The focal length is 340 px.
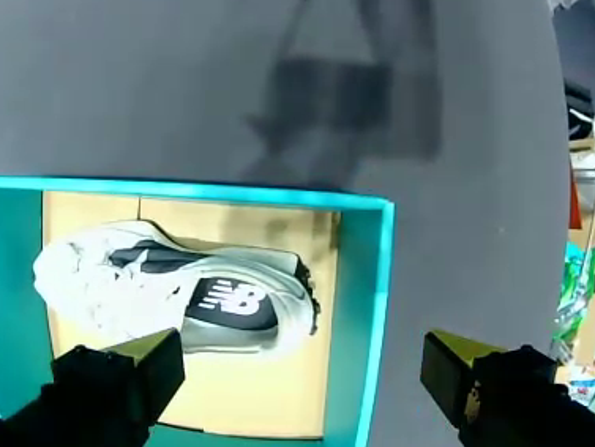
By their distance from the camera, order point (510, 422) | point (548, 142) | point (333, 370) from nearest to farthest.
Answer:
point (510, 422), point (333, 370), point (548, 142)

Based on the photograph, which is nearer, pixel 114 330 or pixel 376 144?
pixel 114 330

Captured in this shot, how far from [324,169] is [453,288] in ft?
0.67

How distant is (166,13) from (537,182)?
515mm

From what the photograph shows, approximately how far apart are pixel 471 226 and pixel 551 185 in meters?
0.15

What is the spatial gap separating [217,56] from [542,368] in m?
0.38

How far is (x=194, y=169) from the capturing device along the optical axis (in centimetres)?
33.4

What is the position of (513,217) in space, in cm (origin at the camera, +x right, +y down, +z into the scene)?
(27.0, -0.7, 35.6)

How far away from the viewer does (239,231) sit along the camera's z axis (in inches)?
13.32

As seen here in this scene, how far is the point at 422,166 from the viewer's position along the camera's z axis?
0.34 m

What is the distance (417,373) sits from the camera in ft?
1.18

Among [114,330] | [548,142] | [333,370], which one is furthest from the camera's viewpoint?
[548,142]

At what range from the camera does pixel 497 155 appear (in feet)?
1.15

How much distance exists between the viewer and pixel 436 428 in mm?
369

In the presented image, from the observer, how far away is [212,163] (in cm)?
33.4

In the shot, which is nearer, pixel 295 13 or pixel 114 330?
pixel 114 330

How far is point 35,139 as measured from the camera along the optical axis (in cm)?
32.0

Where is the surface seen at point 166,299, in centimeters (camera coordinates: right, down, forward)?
(-9.8, 5.6, 23.1)

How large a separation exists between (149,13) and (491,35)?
1.451 feet

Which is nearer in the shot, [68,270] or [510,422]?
[510,422]

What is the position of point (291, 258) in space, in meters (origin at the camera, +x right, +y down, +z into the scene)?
(-0.006, 0.034, 0.327)

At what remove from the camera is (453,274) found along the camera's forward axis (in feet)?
1.17

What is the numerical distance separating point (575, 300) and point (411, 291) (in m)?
0.85
